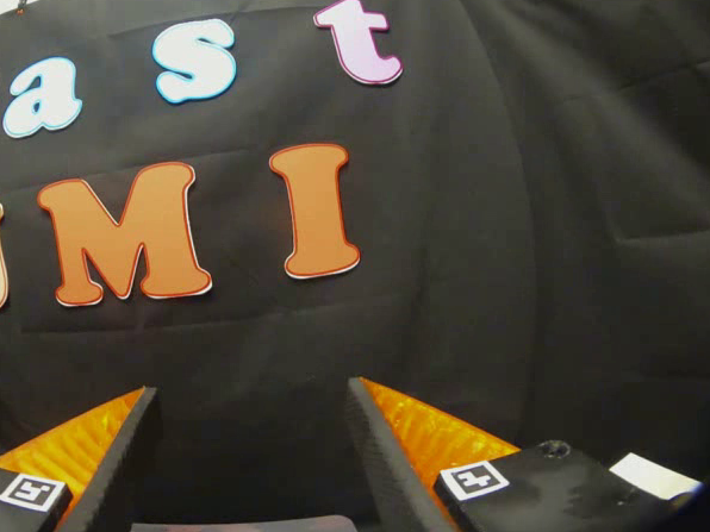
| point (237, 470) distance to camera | 868 millimetres |
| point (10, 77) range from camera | 575 millimetres |
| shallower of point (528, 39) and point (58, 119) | Point (58, 119) |
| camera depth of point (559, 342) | 933 millimetres |
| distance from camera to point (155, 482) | 821 millimetres |
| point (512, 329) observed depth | 994 millimetres |
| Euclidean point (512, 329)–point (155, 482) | 1104 millimetres |
